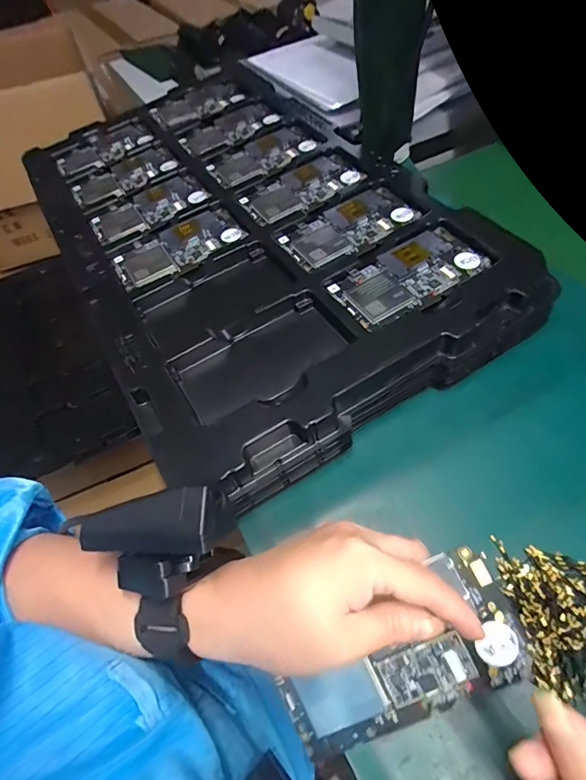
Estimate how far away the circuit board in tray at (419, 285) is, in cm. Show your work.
Endpoints: (347, 311), (470, 246)
True size ≈ 11.6 cm
Apparent size = √((470 - 347)² + (311 - 246)²) = 139 px
Focal length ≈ 420 px
Depth = focal length · true size / apparent size = 420 · 11.6 / 139 = 35.1 cm
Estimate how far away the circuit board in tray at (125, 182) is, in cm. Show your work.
Endpoints: (76, 201), (173, 156)
True size ≈ 12.9 cm
Apparent size = √((173 - 76)² + (201 - 156)²) = 107 px
Depth = focal length · true size / apparent size = 420 · 12.9 / 107 = 50.6 cm
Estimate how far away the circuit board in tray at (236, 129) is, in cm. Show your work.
Endpoints: (187, 151), (270, 110)
True size ≈ 11.6 cm
Apparent size = √((270 - 187)² + (151 - 110)²) = 93 px
Depth = focal length · true size / apparent size = 420 · 11.6 / 93 = 52.4 cm
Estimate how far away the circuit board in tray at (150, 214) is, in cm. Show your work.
Endpoints: (96, 235), (199, 184)
True size ≈ 12.4 cm
Apparent size = √((199 - 96)² + (235 - 184)²) = 115 px
Depth = focal length · true size / apparent size = 420 · 12.4 / 115 = 45.3 cm
